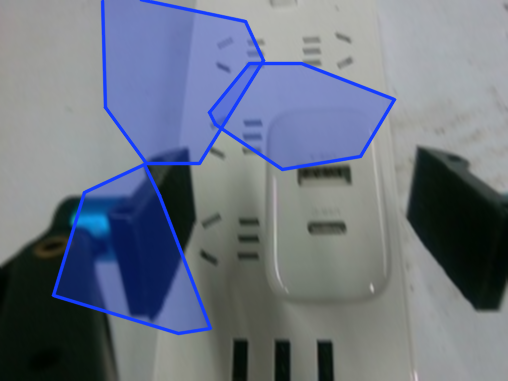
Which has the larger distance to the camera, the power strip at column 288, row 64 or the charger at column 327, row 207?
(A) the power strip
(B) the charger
A
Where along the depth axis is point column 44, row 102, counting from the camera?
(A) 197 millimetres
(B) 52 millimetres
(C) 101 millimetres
A
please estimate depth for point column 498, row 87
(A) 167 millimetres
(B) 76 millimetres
A
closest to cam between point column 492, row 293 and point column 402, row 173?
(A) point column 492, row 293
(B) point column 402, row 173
A
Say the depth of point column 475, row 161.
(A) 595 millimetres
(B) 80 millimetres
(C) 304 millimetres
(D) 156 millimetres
D
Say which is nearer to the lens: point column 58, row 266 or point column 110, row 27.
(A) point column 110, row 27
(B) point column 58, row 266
B
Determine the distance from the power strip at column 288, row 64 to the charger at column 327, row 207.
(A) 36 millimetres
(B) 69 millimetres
B
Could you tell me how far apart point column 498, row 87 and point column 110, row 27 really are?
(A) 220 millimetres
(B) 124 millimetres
A
